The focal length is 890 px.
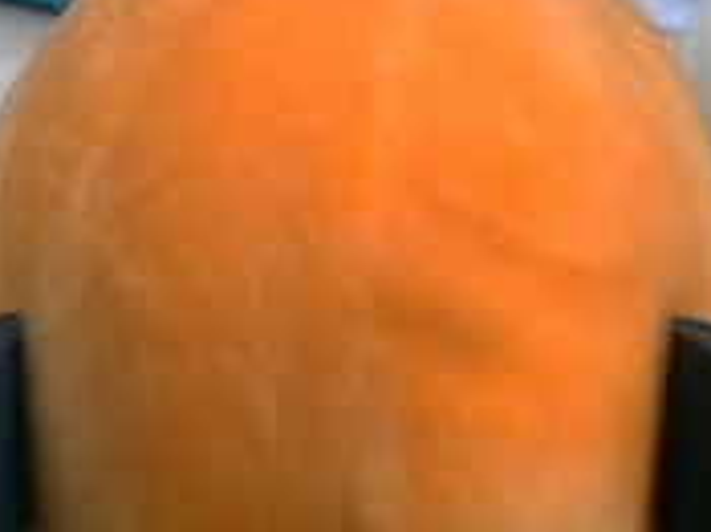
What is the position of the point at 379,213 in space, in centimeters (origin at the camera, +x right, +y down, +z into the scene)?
(0.2, -0.4, 7.6)

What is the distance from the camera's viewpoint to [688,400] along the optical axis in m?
0.09

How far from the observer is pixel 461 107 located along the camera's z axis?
0.08 metres

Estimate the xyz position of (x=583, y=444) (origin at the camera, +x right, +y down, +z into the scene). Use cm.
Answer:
(2.0, 1.6, 8.1)

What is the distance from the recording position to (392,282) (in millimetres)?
75

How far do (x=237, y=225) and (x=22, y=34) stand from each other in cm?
23.2

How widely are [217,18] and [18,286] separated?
0.03m

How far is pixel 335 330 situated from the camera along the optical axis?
7.4 centimetres

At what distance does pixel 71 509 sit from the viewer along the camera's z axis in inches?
3.08

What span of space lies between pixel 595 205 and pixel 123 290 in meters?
0.04

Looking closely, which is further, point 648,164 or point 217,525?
point 648,164

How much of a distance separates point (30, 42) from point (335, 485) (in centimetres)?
24.1

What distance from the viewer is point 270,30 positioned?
0.269 feet

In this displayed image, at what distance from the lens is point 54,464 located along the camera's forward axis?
7.9 cm

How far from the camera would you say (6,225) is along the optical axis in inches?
3.42

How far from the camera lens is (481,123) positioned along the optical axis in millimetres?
82

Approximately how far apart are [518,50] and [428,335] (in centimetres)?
3.0

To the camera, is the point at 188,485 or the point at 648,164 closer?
the point at 188,485

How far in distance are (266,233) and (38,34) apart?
234 millimetres

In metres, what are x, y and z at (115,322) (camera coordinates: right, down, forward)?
(-0.021, 0.005, 0.076)
